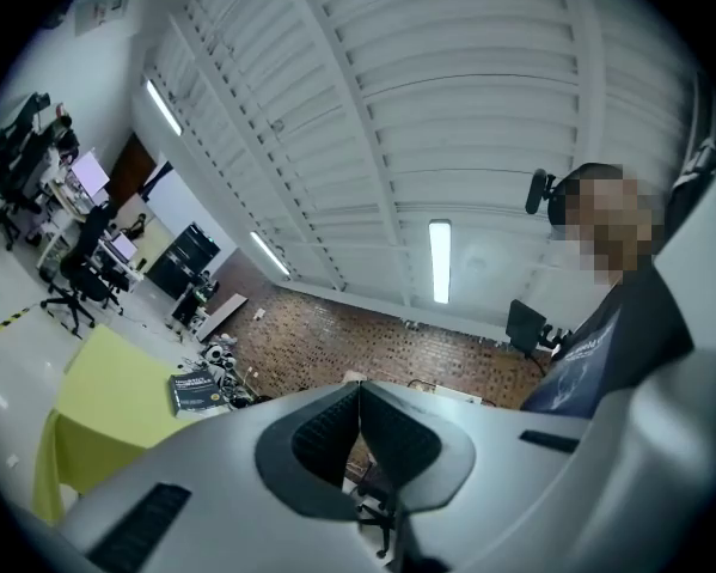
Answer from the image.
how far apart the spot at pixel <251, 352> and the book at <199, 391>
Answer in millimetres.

3641 millimetres

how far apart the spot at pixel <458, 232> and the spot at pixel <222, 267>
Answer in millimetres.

9151 millimetres

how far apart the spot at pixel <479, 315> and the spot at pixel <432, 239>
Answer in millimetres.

1871 millimetres

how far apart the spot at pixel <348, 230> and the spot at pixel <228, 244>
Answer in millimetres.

8195 millimetres

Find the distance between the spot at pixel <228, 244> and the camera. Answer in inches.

305.0 inches

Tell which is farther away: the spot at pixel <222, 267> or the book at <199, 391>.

The spot at pixel <222, 267>

